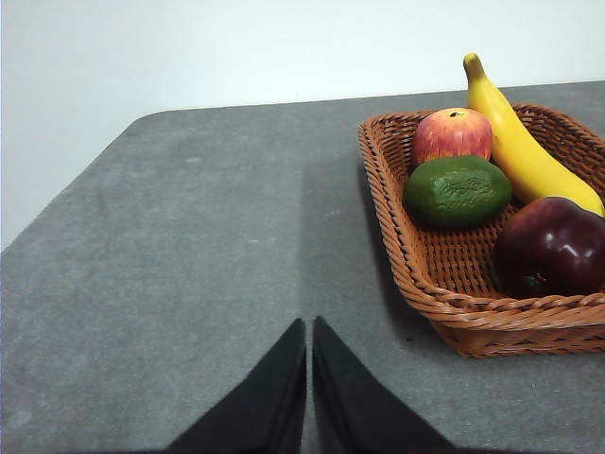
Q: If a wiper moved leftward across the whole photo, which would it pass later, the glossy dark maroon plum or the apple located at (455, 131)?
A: the apple
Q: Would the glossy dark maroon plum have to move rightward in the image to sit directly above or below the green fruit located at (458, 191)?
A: no
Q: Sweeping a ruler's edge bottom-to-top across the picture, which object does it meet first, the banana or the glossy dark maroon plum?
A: the glossy dark maroon plum
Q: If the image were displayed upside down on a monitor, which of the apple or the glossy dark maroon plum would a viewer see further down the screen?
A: the apple
